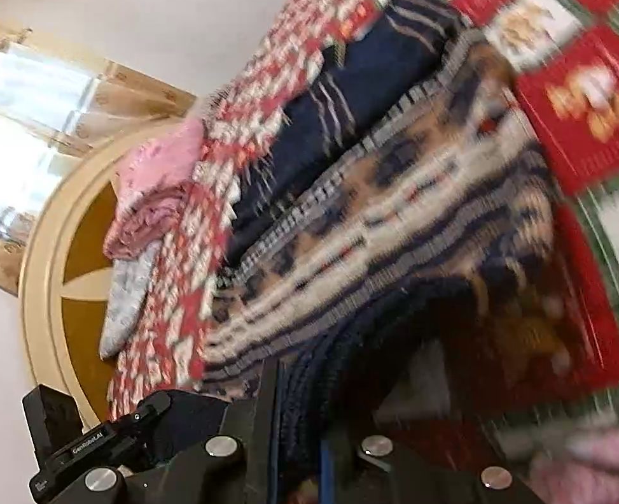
1. Which would the camera see as farther away: point (439, 129) or point (523, 331)?
point (439, 129)
2. Tell me how far into the scene the sweater at (383, 184) sits, measured from the camera. If it isn't there, say 'unknown'.
~27.7 cm
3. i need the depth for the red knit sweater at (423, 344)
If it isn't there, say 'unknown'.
unknown
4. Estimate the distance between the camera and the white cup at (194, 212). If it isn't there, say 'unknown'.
unknown
5. Give a pixel on the round headboard, and its distance along the optical axis in cm. If it isn't there, say 'unknown'.
(65, 274), 138.2 cm
